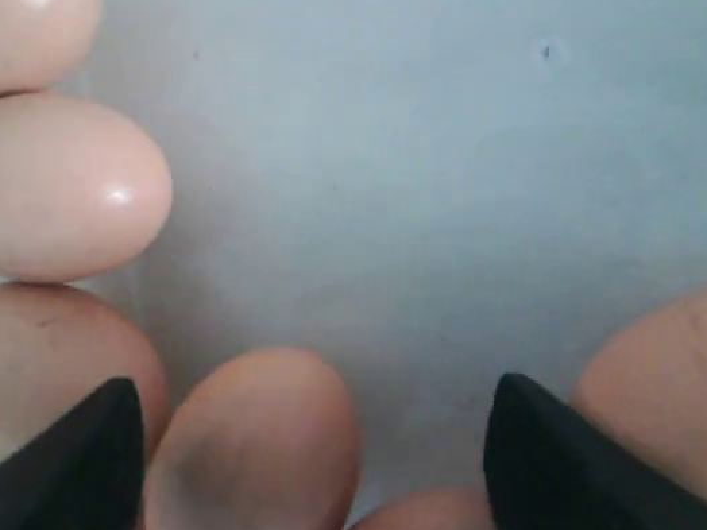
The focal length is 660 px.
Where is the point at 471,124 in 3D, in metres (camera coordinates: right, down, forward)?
(0.026, -0.031, 0.146)

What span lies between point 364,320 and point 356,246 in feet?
0.058

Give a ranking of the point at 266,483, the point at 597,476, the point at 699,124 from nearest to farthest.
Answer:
the point at 597,476 → the point at 266,483 → the point at 699,124

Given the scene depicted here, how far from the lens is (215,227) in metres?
0.169

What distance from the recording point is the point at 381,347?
156 mm

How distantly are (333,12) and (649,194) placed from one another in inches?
3.15

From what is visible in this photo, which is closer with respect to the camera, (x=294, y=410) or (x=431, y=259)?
(x=294, y=410)

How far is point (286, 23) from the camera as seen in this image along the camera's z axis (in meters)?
0.159

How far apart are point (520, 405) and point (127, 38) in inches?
5.42

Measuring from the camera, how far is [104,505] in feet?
0.335

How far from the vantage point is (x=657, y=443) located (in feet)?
0.310

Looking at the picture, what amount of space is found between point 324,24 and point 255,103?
0.99 inches

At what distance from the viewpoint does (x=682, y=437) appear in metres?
0.093

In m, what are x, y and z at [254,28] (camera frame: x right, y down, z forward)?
(-0.024, -0.058, 0.162)

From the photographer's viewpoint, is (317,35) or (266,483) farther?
(317,35)

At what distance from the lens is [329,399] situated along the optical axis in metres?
0.119

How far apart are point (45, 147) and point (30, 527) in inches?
3.17

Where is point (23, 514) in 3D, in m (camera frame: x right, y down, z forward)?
(-0.038, 0.029, 0.076)

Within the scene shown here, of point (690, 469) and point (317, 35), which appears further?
point (317, 35)

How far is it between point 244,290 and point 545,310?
7.2cm

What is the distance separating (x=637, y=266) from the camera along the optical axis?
137mm

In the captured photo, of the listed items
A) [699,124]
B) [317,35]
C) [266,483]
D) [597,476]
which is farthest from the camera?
[317,35]

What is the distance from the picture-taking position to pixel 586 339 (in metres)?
0.141
